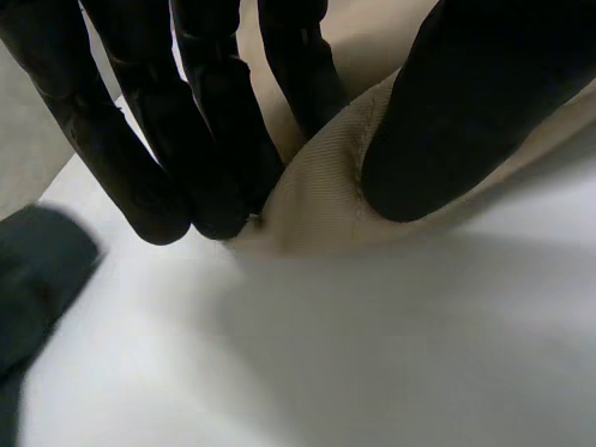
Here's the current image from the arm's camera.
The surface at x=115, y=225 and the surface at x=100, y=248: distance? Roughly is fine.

2 cm.

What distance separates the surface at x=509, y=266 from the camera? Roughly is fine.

12 cm.

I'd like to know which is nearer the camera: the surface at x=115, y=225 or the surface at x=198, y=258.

The surface at x=198, y=258.

